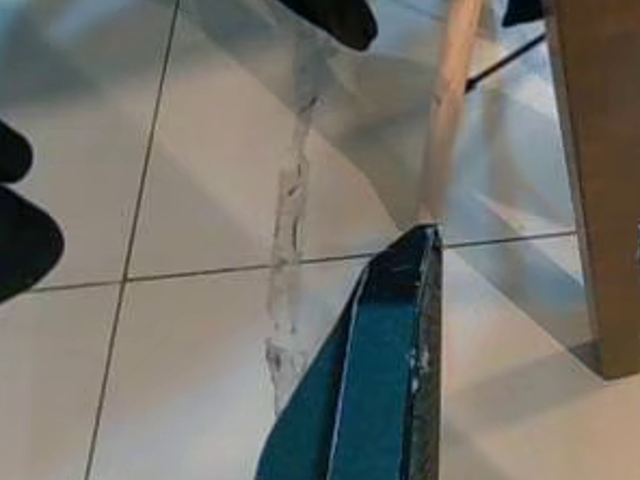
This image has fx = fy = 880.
Depth-wise, which is further back, pixel (115,349) or pixel (234,31)? Tell me briefly.
Answer: Pixel (234,31) lies farther out.
Give the depth of pixel (85,347) relative to the camera. Give it in cm. Tell me briefly.
Answer: Maybe 100.3 cm.
Give me the direct distance from pixel (381,169) to pixel (301,117). Give it in cm. Tell me briefly.
Answer: My estimate is 13.3 cm.
How far is pixel (280,59) from me, looking through this camera in cm? Tell me briefly.
Answer: Around 111.5 cm.
Compute the depth of pixel (137,128) in camera coordinates. Give it in cm. Tell me briefly.
Answer: The camera is 113.1 cm from pixel (137,128).
Say whether pixel (301,117) is located less than 50 cm from the camera that shot this.
Answer: No
Find the depth of pixel (381,169). Give it in cm. Tell me briefly.
Answer: 99.0 cm or so.
